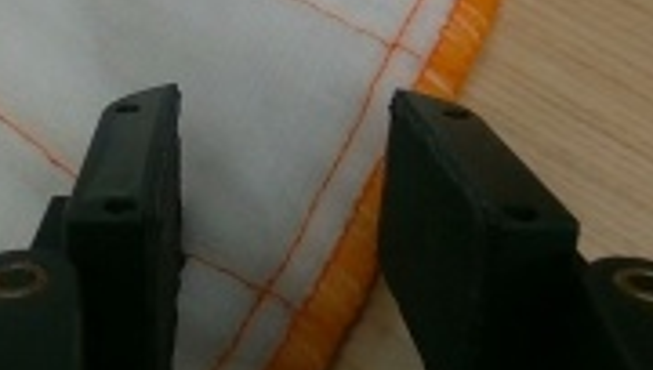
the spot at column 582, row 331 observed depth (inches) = 2.8
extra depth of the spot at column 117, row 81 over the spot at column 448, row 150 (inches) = 1.3
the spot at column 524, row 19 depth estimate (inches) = 5.4
